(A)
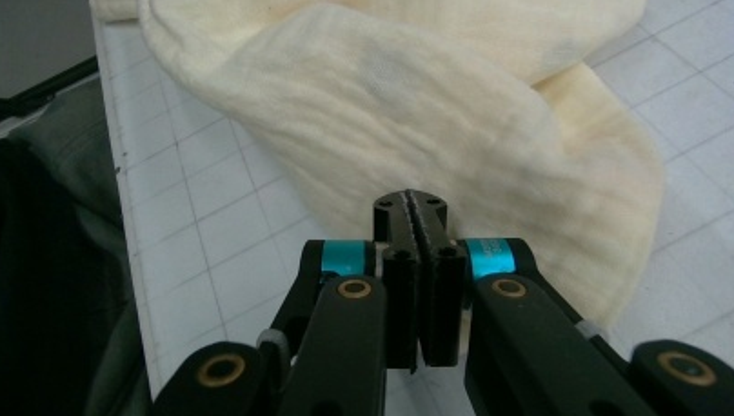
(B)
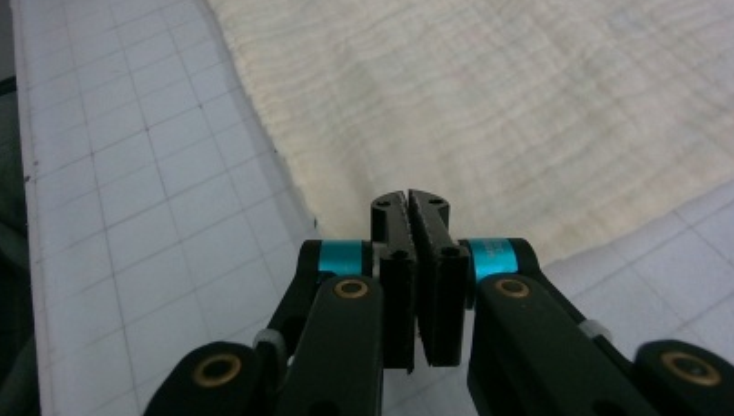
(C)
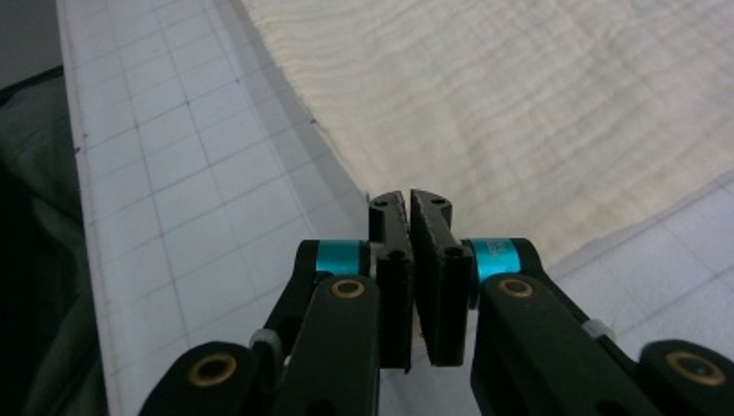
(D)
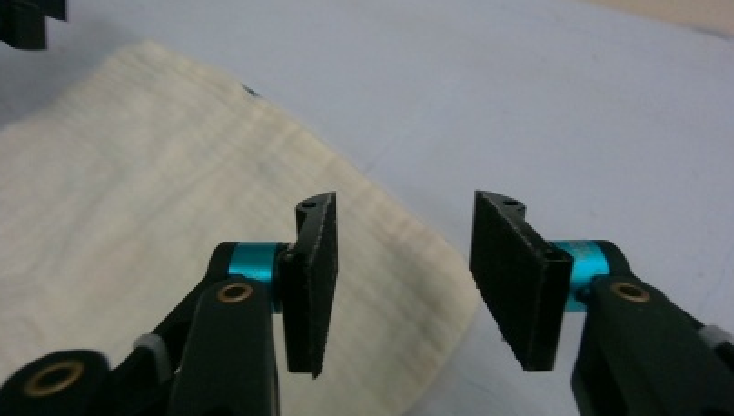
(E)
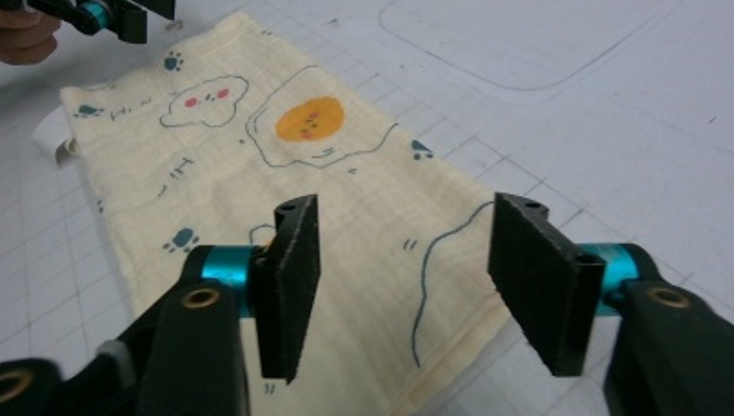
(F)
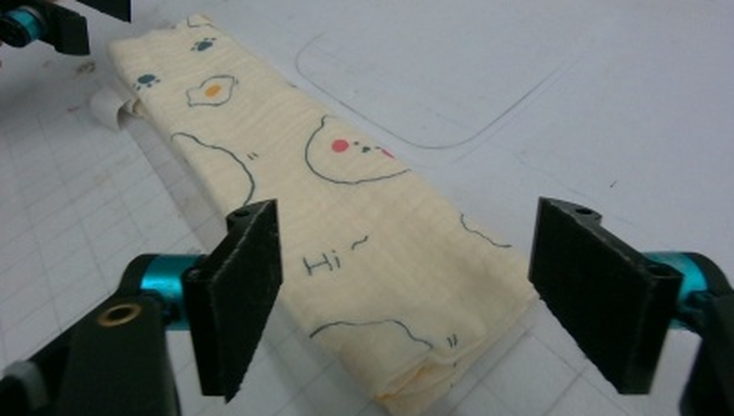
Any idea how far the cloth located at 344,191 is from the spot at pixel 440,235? 0.044m
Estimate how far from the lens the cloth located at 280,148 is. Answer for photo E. 0.202m
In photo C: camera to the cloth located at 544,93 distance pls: 0.147m
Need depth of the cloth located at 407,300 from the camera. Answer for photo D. 0.151m
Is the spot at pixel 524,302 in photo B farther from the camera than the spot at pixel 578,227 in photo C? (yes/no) no
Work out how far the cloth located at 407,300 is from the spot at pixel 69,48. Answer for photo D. 0.322m
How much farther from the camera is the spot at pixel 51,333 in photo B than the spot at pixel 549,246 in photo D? 0.045m
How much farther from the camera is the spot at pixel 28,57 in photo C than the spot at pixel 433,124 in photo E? 1.073m
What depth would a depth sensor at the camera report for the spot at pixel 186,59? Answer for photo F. 0.246m
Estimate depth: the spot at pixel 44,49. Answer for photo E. 0.290m
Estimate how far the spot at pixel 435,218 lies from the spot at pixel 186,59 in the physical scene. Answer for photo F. 0.196m
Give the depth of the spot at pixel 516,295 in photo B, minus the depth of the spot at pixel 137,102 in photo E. -0.199m
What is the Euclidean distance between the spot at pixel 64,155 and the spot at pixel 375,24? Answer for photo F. 0.220m
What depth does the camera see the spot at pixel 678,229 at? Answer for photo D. 0.148m
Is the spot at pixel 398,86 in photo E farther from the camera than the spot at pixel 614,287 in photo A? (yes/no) yes
